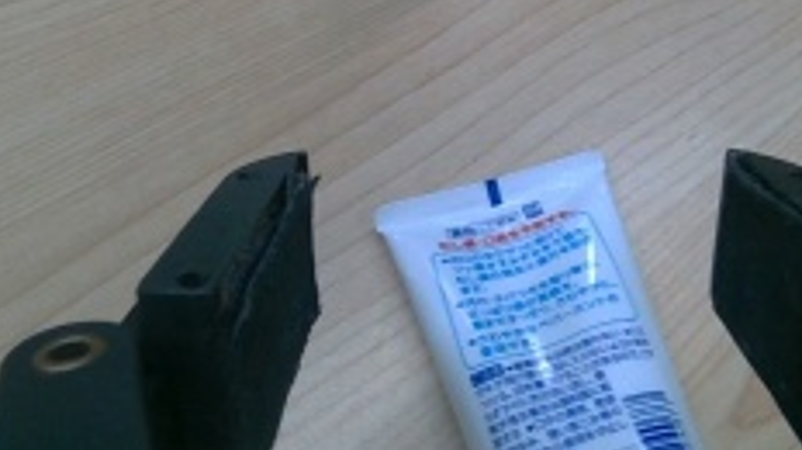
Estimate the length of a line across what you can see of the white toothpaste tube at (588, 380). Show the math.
Physical span ≈ 4.8 cm
Edge pixels: (459, 426), (665, 354)
Span in pixels = √((665 - 459)² + (426 - 354)²) = 218 px
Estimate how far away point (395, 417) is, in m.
0.178
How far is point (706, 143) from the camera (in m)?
0.211
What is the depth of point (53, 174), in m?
0.205
